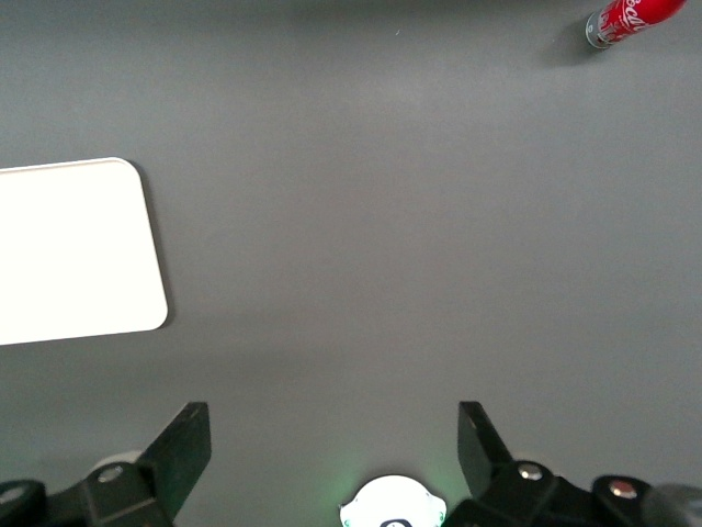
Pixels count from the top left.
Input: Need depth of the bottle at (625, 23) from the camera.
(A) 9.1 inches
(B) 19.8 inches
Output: (B)
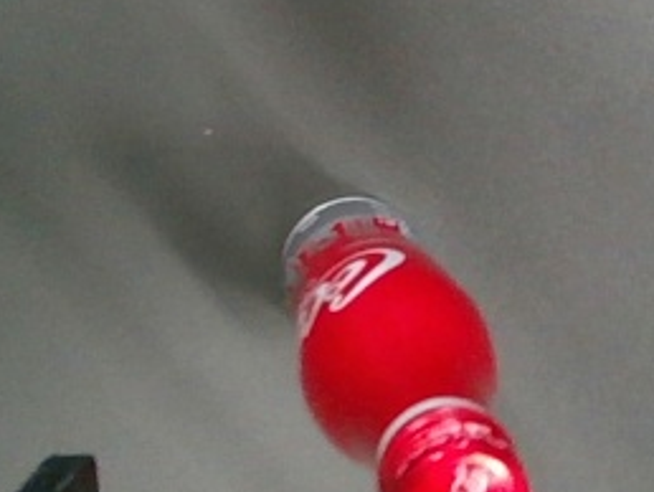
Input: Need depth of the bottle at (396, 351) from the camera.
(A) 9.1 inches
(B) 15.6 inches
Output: (A)
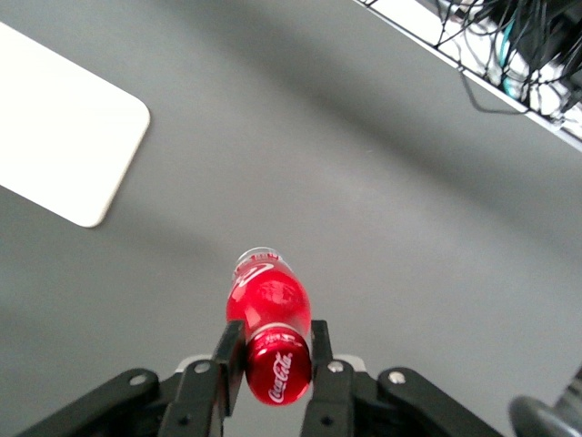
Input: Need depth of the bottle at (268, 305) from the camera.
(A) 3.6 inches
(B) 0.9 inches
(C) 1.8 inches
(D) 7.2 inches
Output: (D)
